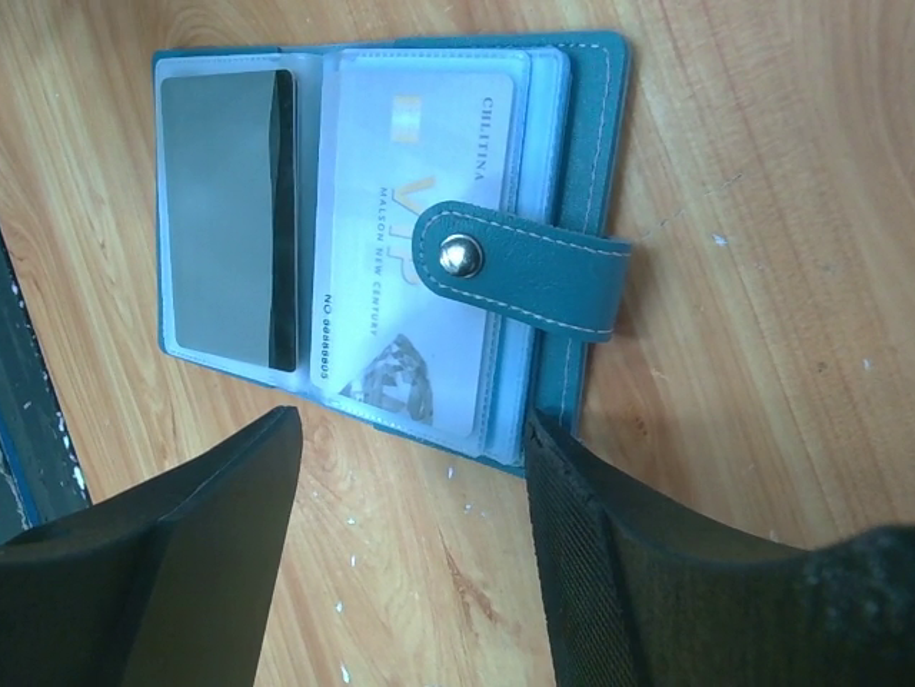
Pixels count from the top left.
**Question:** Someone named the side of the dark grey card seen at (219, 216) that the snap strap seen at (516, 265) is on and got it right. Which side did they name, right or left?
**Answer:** right

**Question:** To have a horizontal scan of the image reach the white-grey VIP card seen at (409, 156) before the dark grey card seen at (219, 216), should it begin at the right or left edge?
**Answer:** right

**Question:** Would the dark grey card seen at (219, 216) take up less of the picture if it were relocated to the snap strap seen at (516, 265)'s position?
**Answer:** no

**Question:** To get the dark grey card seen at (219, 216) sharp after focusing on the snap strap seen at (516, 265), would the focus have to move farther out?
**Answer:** yes

